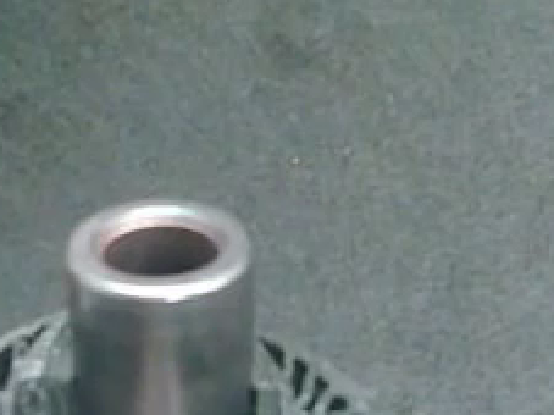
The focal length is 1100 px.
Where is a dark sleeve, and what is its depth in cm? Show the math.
Pixel: (154, 345)
Edge pixels: (75, 392), (252, 384)
Size in pixels = sqrt((252 - 75)^2 + (392 - 384)^2) = 177 px
True size: about 2.0 cm
Distance from the camera = focal length * true size / size in pixels = 1100 * 2.0 / 177 = 12.4 cm
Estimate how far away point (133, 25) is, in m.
0.231
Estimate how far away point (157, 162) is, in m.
0.228
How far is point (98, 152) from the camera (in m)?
0.229
